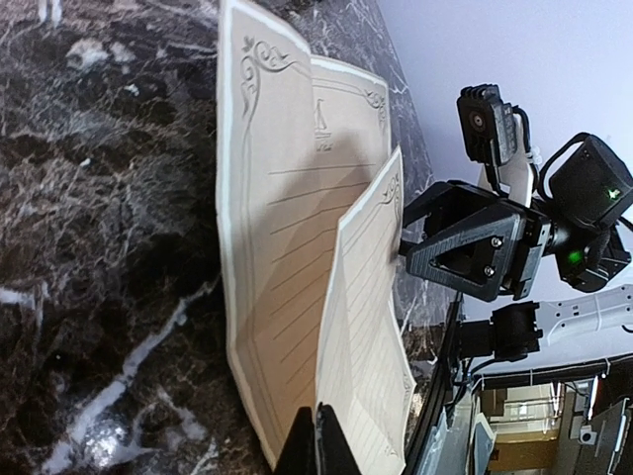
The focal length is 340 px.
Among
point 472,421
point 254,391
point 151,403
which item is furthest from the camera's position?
point 472,421

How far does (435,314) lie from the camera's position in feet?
1.442

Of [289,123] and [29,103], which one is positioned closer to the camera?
[29,103]

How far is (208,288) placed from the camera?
123mm

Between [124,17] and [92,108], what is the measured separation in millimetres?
46

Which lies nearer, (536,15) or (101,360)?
(101,360)

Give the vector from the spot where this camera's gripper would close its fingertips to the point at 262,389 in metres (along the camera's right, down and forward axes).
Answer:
(-0.022, 0.010, 0.042)

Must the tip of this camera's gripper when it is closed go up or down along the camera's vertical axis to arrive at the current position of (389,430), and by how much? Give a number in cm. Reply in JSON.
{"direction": "down", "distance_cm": 9.3}

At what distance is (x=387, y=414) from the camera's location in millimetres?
228

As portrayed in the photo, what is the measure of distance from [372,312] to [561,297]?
0.654 meters

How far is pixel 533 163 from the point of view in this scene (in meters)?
0.205

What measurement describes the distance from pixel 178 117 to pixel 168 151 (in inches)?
0.66

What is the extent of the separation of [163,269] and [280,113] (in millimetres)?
74

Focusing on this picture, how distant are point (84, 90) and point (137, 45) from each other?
0.112ft

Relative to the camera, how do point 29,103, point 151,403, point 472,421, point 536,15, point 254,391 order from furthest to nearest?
1. point 472,421
2. point 536,15
3. point 254,391
4. point 151,403
5. point 29,103

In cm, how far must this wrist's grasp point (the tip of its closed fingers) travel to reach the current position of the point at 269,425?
5.3

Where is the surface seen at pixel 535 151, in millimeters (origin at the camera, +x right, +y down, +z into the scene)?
(164, -63, 201)

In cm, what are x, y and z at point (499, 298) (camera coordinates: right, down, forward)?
(42.5, 13.1, 66.3)

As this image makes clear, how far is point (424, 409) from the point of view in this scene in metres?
0.343

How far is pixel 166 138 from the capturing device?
0.380 feet

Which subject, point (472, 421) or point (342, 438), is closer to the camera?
point (342, 438)

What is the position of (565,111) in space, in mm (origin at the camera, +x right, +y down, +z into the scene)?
(514, -255, 510)

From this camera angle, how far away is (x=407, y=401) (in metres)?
0.269

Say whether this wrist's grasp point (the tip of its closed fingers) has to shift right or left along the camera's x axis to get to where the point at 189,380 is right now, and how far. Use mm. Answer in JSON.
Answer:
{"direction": "left", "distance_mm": 44}

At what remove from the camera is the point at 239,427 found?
121 millimetres

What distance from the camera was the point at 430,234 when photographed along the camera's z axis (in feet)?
0.805

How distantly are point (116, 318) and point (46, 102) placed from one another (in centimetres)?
7.0
